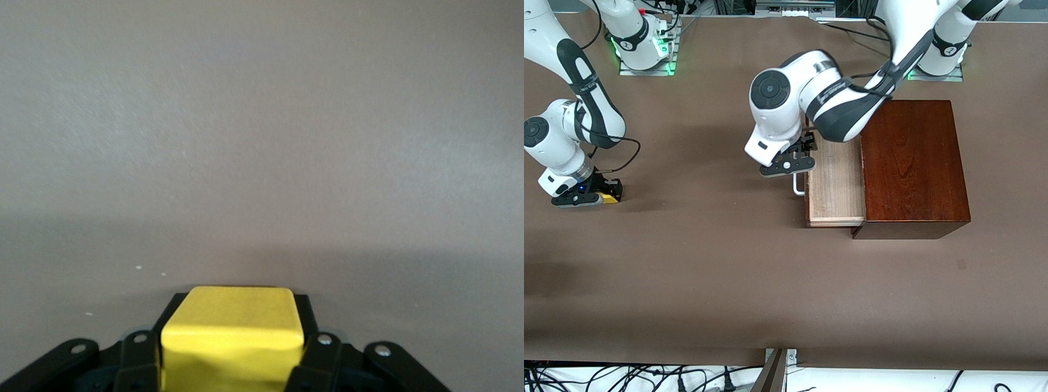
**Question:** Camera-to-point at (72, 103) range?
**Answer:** 16.0 cm

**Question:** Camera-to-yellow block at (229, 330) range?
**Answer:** 10.8 cm

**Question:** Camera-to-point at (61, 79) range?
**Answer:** 15.9 cm

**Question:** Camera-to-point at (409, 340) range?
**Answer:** 16.2 cm

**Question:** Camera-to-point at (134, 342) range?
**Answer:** 11.3 cm

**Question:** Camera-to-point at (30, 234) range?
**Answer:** 16.0 cm

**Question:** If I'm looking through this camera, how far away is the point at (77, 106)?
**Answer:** 16.0 cm

